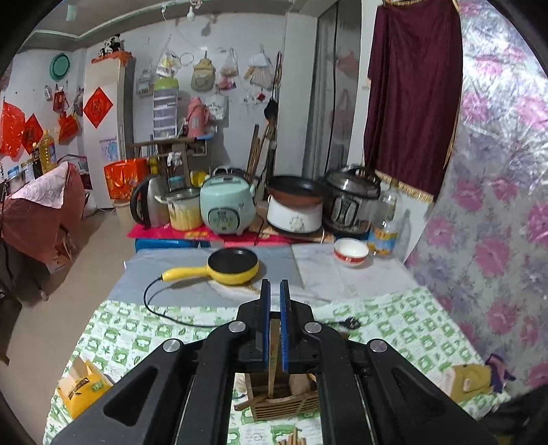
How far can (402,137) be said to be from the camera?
0.683 meters

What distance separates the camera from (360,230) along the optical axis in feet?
2.689

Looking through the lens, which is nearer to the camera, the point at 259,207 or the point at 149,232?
the point at 149,232

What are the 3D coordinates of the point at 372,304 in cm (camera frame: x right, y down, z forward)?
(25.6, 18.8, 49.0)

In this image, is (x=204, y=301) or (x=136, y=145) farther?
(x=136, y=145)

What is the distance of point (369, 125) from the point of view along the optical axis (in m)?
0.823

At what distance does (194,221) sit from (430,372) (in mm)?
914

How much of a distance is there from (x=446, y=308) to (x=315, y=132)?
6.566 ft

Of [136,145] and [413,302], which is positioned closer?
[413,302]

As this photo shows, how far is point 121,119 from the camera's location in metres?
1.456

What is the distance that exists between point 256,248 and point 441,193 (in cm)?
66.4

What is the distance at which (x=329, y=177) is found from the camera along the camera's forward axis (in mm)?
850

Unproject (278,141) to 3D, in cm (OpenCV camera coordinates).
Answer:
(3.2, -91.7, 197.6)

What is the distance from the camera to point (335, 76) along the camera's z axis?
5.546ft

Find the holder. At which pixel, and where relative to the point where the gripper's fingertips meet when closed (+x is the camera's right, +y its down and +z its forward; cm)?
(284, 404), offset (1.2, 18.5, 7.5)

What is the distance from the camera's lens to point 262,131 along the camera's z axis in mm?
2045

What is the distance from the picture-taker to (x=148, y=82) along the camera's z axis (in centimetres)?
147.0

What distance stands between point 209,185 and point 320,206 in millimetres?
434
